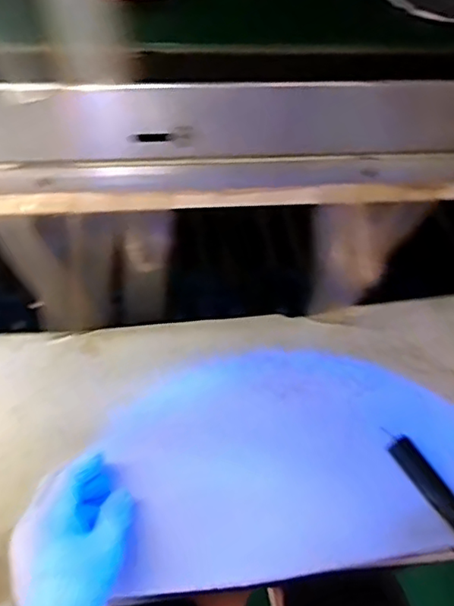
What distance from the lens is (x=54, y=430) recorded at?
660mm

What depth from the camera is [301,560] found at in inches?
23.25

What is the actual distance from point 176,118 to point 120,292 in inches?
12.66

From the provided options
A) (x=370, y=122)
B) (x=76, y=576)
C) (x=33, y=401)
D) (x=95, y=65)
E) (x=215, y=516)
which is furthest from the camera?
(x=370, y=122)

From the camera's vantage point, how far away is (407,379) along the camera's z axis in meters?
0.701

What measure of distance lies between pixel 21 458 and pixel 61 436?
4.5 centimetres

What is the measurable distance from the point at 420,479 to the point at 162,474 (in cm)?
27.2

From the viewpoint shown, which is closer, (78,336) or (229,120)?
(78,336)

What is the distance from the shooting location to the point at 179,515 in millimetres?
596

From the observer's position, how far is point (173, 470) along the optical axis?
614 millimetres

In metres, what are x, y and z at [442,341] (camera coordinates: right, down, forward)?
(0.270, 0.047, 0.732)

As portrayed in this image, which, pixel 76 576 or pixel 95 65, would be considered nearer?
pixel 95 65

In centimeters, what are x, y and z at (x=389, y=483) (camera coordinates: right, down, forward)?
(17.4, 19.2, 62.7)

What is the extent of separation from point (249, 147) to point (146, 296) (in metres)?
0.337

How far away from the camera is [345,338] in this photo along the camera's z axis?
72.2 cm

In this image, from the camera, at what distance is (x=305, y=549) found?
0.598 m

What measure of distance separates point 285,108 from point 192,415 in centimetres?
49.7

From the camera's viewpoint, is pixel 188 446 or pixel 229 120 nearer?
pixel 188 446

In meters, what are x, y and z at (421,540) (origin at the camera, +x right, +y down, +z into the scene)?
(0.196, 0.239, 0.592)

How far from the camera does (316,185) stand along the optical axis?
1.957 feet

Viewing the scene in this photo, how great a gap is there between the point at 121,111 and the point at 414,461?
61.9 cm

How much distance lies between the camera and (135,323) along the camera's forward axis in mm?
743

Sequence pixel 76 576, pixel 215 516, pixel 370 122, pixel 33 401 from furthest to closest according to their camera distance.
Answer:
pixel 370 122
pixel 33 401
pixel 215 516
pixel 76 576
